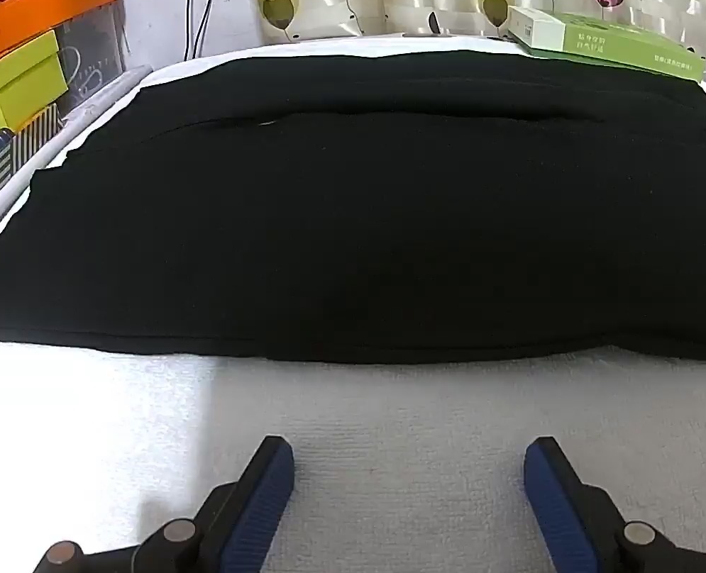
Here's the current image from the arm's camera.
Q: Does the camera see the white towel-covered table at (400, 410) from a shorter distance than the black knit pants at (400, 213)? Return a boolean.
A: True
Q: Check whether the distance from the camera to the point at (216, 6) exceeds 400 millimetres. Return a boolean.
A: True
Q: Depth-wise, which is further back, the point at (616, 134) or the point at (567, 441)?
A: The point at (616, 134)
Q: What's the distance from my viewpoint to the point at (199, 125)? Don't use digits.
A: Two hundred eighty-five millimetres
Q: what is distance of the point at (646, 374) to the camera
Don't use digits.
A: One hundred twenty-six millimetres
